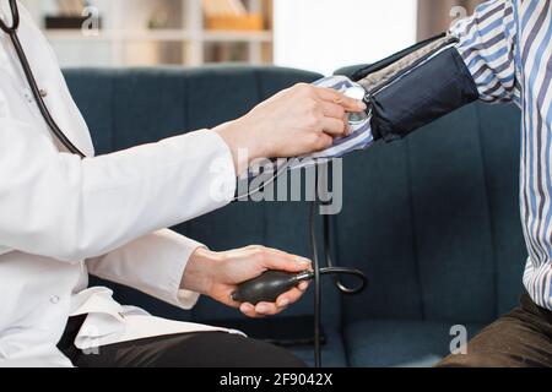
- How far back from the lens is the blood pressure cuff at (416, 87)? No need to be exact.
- 173 centimetres.
